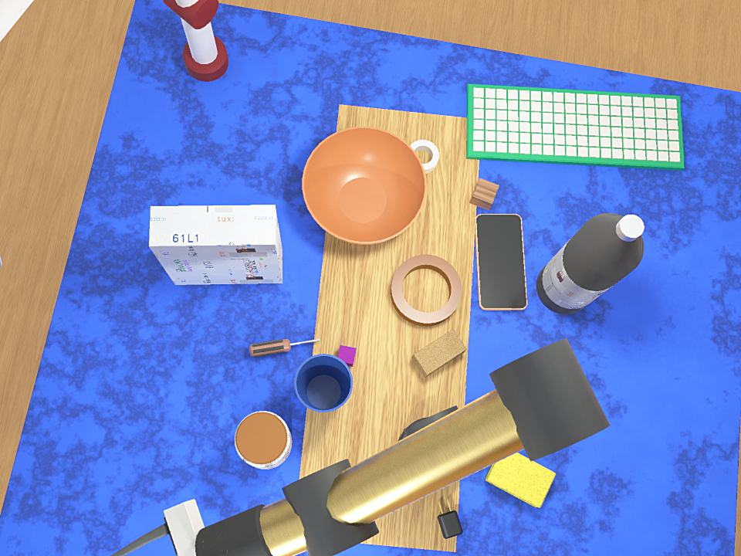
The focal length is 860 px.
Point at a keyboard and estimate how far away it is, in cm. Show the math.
Location: (574, 127)
Edges: (466, 121), (682, 132)
Size in pixels = sqrt((682 - 466)^2 + (132 - 121)^2) = 216 px
Real size: about 35.6 cm
Depth = focal length * real size / size in pixels = 860 * 35.6 / 216 = 141.7 cm
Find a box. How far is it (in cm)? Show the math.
Location: (438, 353)
Edges: (417, 367), (460, 339)
Size in pixels = sqrt((460 - 417)^2 + (367 - 339)^2) = 51 px
Real size: about 7.7 cm
Depth = focal length * real size / size in pixels = 860 * 7.7 / 51 = 129.8 cm
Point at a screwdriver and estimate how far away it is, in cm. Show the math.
Location: (273, 347)
Edges: (249, 351), (319, 340)
Size in pixels = sqrt((319 - 249)^2 + (351 - 340)^2) = 71 px
Real size: about 10.5 cm
Depth = focal length * real size / size in pixels = 860 * 10.5 / 71 = 127.2 cm
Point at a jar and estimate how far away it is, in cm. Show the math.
Location: (263, 440)
Edges: (243, 420), (283, 460)
Size in pixels = sqrt((283 - 243)^2 + (460 - 420)^2) = 57 px
Real size: about 7.9 cm
Depth = focal length * real size / size in pixels = 860 * 7.9 / 57 = 119.2 cm
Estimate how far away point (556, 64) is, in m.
1.454
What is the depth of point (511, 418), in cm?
76.5
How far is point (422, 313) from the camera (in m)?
1.306
